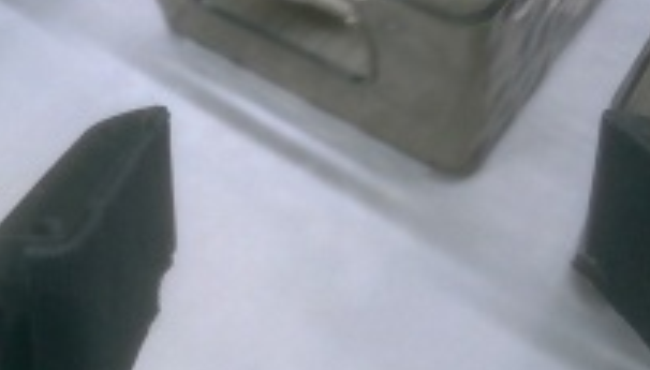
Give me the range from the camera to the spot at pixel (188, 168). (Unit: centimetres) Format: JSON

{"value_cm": 25.6}

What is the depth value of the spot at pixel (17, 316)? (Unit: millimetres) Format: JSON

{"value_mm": 68}

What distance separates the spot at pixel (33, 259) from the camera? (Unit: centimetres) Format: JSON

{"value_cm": 6.5}

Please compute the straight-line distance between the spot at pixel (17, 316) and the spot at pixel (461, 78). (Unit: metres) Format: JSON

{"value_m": 0.153}

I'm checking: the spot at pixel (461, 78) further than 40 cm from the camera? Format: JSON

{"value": false}

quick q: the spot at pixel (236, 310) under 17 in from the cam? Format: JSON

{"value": true}

